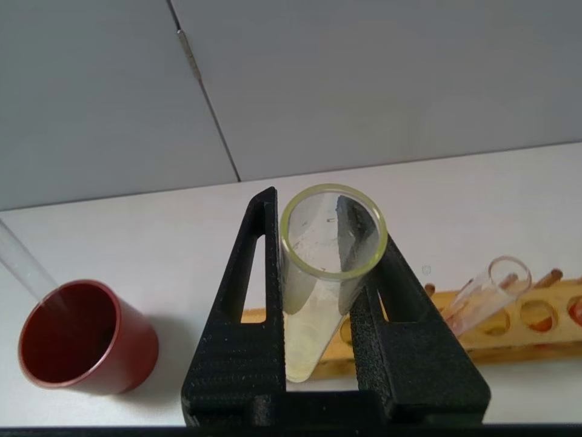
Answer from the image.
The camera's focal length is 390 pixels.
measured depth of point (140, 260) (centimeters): 43
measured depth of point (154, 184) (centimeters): 45
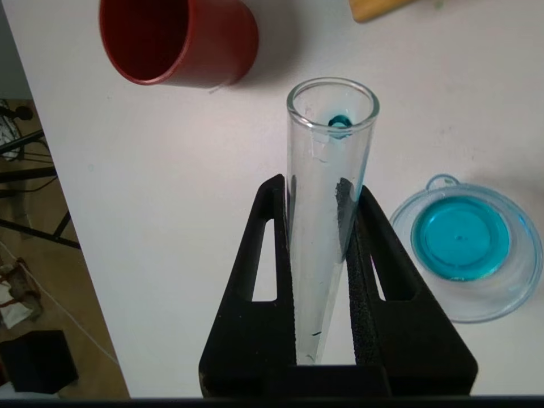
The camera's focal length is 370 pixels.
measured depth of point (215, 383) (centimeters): 7
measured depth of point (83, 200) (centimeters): 45
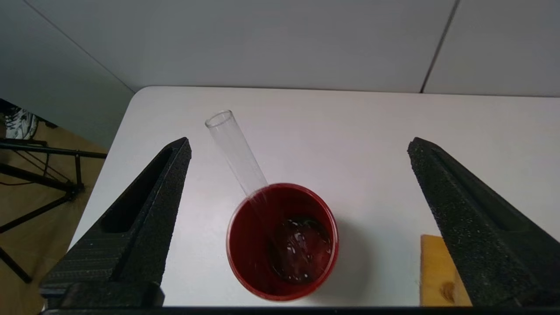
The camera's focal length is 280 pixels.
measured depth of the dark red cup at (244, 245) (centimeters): 23
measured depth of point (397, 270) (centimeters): 26
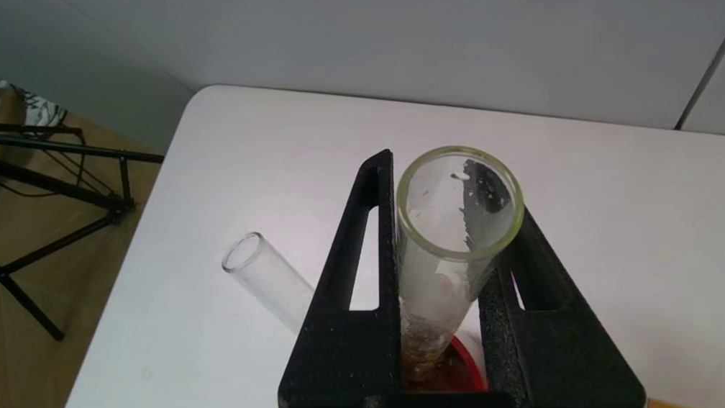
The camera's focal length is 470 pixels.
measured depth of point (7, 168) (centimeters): 120
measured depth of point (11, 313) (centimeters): 161
